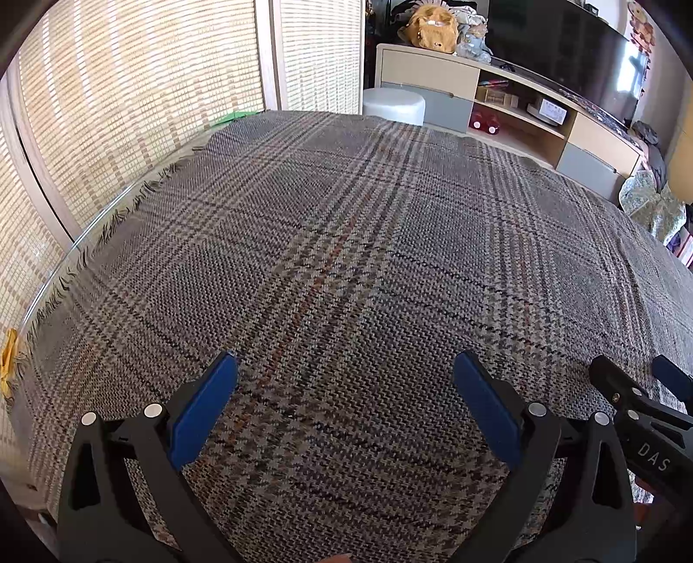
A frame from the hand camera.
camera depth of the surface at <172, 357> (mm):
113
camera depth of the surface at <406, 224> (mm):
172
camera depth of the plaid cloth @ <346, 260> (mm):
153
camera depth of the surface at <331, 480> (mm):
84
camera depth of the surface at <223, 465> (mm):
84
